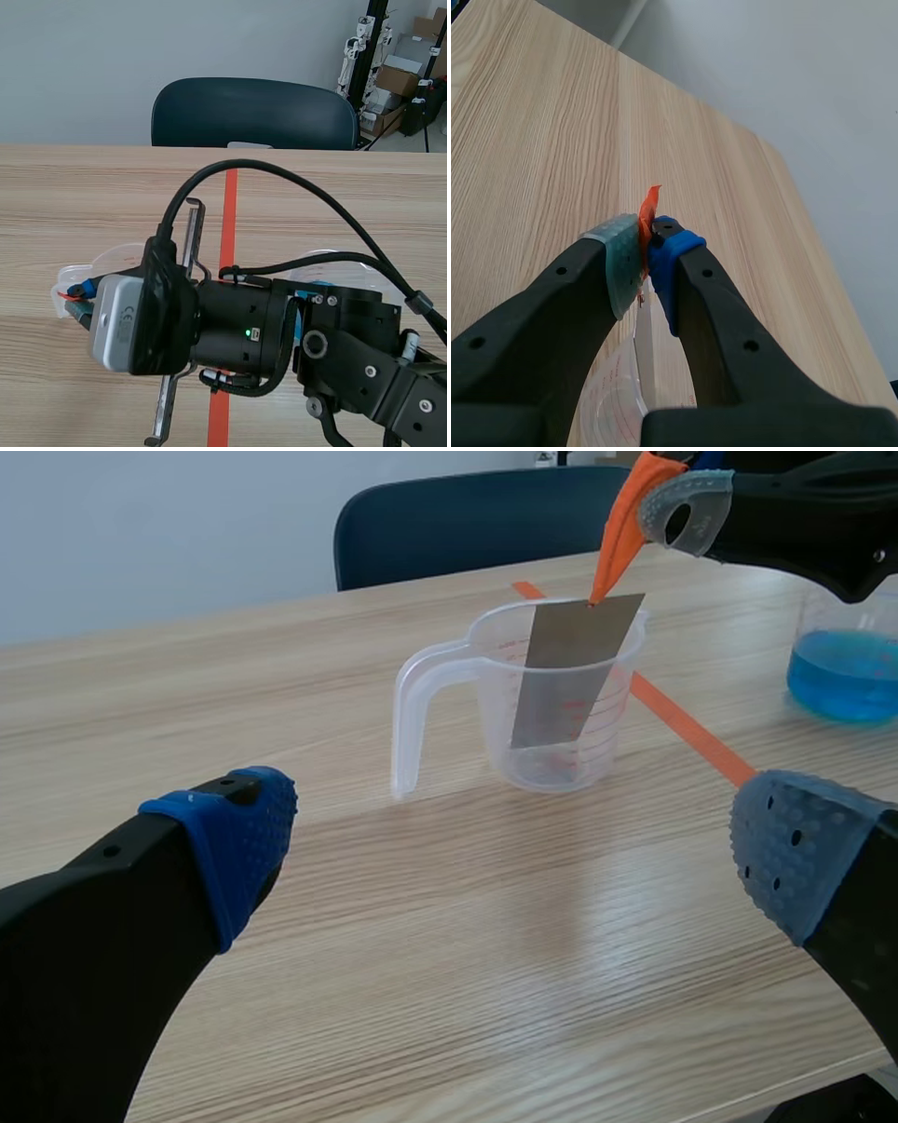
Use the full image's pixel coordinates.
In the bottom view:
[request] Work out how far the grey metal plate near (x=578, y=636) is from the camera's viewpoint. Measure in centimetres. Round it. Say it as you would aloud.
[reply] Twenty-six centimetres.
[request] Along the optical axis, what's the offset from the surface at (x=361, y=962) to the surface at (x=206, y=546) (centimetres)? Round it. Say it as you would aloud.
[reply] Eighty-one centimetres.
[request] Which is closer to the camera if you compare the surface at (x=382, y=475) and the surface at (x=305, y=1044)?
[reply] The surface at (x=305, y=1044).
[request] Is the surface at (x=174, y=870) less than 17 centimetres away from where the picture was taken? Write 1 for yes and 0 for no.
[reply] 1
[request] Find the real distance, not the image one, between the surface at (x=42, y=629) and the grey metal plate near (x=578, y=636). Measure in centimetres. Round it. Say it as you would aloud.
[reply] Ninety-seven centimetres.
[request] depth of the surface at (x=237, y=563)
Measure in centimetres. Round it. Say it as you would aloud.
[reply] One hundred twelve centimetres.
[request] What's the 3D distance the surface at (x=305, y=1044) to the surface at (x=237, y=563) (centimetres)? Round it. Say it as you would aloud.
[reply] One hundred ten centimetres.
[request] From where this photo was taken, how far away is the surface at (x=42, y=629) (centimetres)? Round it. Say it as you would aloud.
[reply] Ninety-one centimetres.
